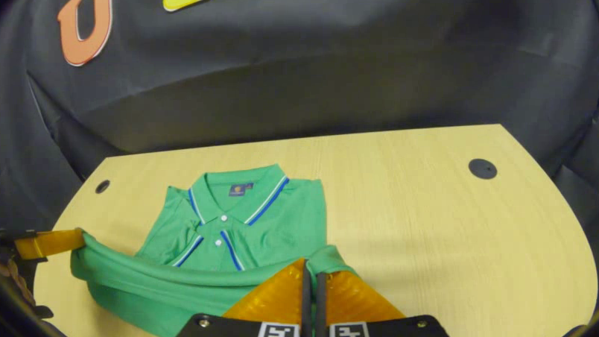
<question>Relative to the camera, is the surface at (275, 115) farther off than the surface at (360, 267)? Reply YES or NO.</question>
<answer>YES.</answer>
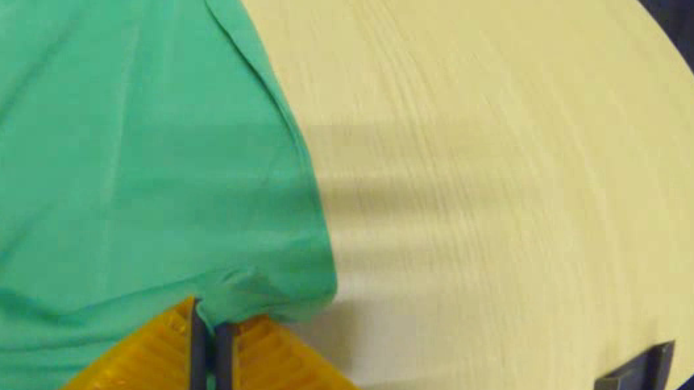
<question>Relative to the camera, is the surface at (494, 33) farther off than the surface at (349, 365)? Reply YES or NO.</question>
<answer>YES.</answer>
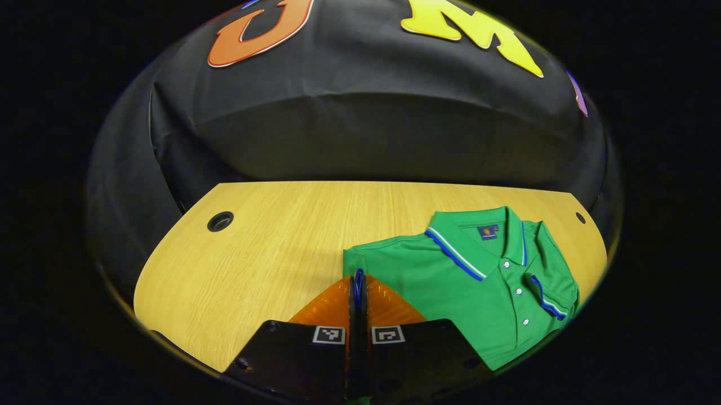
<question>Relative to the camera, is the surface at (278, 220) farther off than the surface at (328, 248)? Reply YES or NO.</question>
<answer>YES.</answer>
